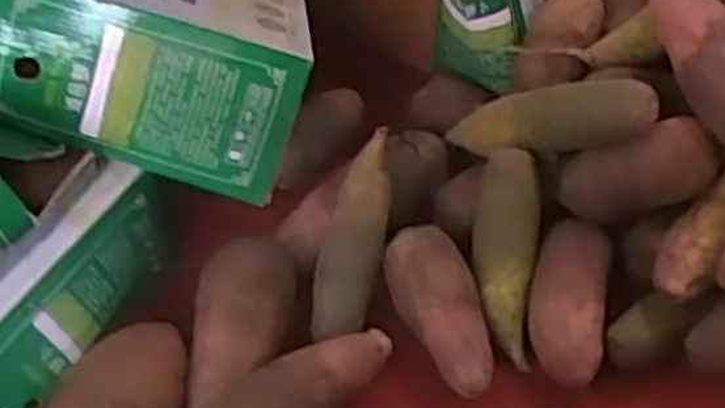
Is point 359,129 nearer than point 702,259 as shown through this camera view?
No

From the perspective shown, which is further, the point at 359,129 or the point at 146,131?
the point at 359,129

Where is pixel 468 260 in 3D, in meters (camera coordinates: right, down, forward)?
(0.093, 0.050, 0.884)

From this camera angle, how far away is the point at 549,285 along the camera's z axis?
0.863 metres

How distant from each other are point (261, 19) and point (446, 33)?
245 mm

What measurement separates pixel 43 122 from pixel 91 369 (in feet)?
0.679

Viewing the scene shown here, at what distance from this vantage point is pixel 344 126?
42.14 inches

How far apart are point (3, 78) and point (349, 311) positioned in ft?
1.097

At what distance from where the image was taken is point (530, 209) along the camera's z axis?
0.877m

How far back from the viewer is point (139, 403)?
2.545 ft

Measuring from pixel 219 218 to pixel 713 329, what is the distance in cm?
44.3

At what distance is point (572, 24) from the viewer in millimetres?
955

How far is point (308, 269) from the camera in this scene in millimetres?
925

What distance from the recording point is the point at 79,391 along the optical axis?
76.6 cm

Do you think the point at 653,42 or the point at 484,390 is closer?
the point at 484,390

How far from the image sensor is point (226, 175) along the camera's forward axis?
86.3 cm

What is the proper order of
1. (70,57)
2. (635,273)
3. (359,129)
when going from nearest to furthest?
(70,57), (635,273), (359,129)

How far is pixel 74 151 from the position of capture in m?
0.851

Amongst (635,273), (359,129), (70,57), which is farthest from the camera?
(359,129)

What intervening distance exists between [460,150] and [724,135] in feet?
0.828

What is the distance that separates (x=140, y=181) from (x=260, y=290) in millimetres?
140

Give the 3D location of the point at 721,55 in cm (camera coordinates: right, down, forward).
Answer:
(29.3, -12.0, 83.0)

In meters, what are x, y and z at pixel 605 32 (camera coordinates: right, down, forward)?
(0.232, -0.164, 0.975)
